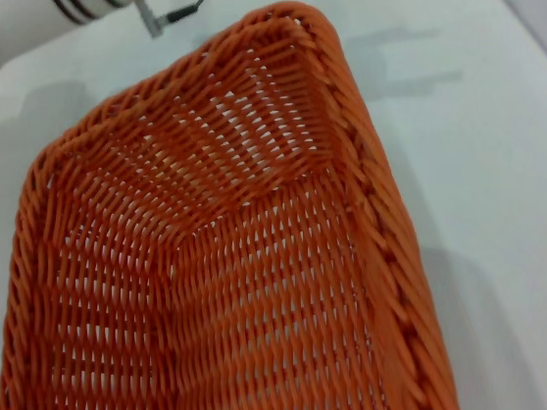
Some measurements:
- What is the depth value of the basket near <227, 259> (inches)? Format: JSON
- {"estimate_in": 16.7}
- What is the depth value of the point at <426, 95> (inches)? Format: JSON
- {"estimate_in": 18.1}
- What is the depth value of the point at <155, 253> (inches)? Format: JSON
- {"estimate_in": 17.4}
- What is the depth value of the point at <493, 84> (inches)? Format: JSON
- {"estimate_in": 17.7}
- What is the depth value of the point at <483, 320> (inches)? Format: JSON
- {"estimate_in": 14.1}
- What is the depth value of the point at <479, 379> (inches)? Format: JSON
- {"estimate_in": 13.4}
